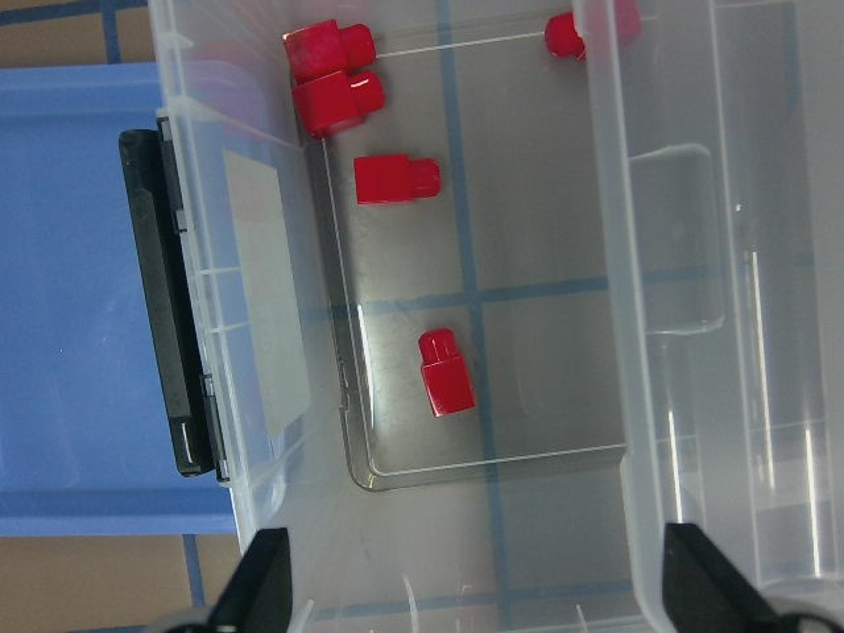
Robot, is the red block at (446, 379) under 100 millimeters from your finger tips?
no

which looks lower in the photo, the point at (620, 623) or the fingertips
the point at (620, 623)

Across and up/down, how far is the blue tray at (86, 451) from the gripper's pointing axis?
27.5 centimeters left / 7.9 centimeters down

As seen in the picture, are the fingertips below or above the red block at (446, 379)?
below

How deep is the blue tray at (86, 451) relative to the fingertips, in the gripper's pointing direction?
29.9 centimeters

